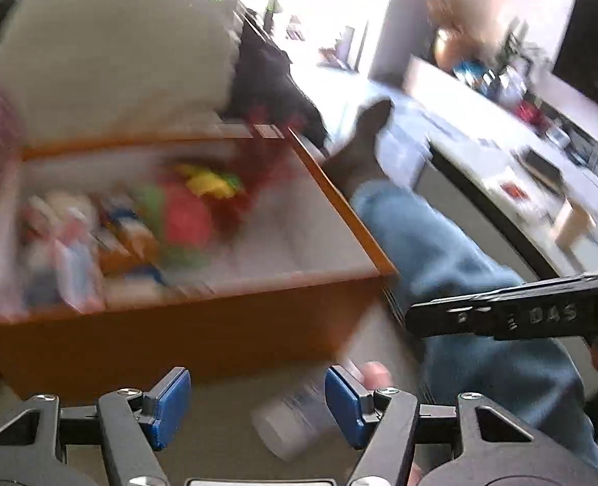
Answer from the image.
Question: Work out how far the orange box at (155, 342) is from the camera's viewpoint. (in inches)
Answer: 9

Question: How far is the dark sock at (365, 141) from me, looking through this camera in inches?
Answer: 25

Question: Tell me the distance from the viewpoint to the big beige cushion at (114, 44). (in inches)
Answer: 19

